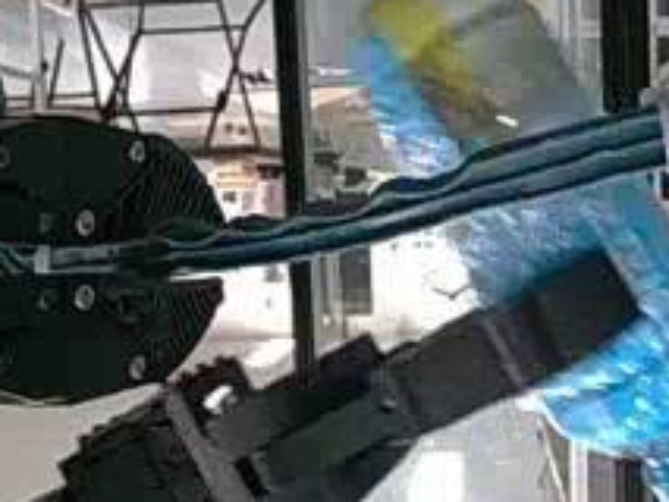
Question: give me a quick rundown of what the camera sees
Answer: A black round part with screws sits at the left, with a long dark teal, wavy-edged strip running from it to the right edge. Below it is a chunky black angled assembly, and behind that is shiny blue translucent material with a yellow patch near the top. The background is bright and blurry, with a dark vertical post and a thin dark metal framework at the upper left.

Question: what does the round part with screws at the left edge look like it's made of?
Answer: It looks like black plastic or coated metal, though I can't tell which from here.

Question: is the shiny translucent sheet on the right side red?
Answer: No, it's mostly blue.

Question: Who's closer to the camera, the spot at <397, 205> or the surface at <428, 390>?
Answer: The spot at <397, 205>.

